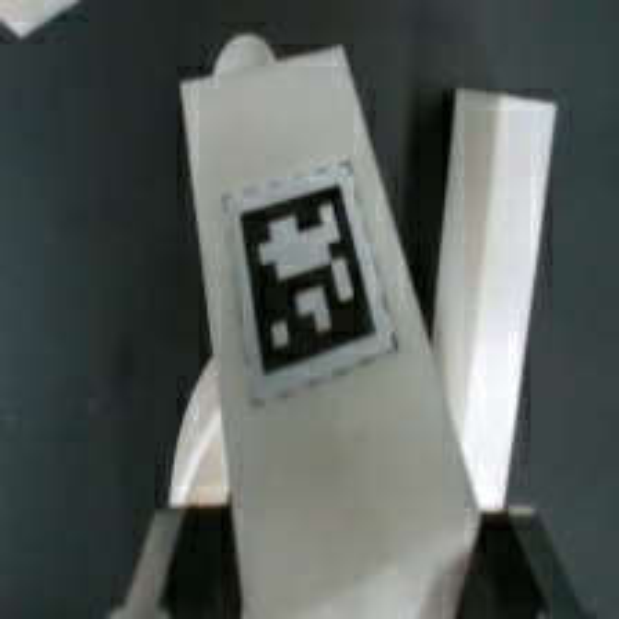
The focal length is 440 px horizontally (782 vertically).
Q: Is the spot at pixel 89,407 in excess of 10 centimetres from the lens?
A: yes
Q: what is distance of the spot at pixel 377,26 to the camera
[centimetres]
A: 16.0 centimetres
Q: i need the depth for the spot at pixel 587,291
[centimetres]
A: 19.6 centimetres
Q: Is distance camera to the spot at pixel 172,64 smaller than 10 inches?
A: yes
